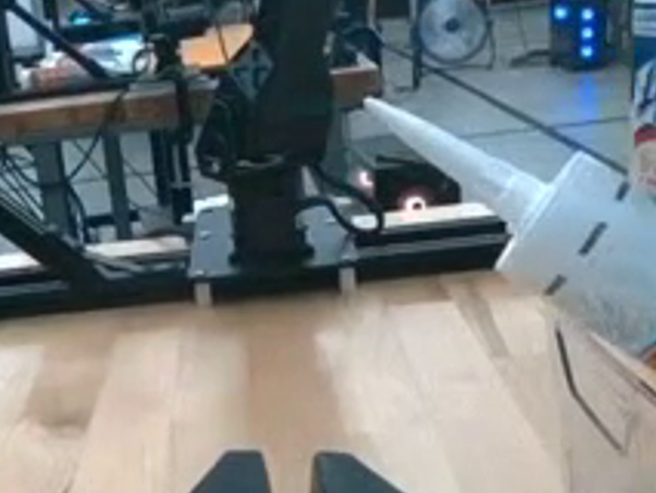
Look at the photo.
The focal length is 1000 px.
Tell me how far into the scene the point at (494,395) sits, measured from the camera. Give it in cm. No need to be exact.
~56 cm
Compared with the point at (445,72), is the point at (32,180) closer to the camera? (Y/N)
Y
Determine whether the point at (309,204) or the point at (297,377) is closer to the camera.
the point at (297,377)
What is the distance between the camera and the point at (78,383), in cm? No need to be exact.
~61 cm
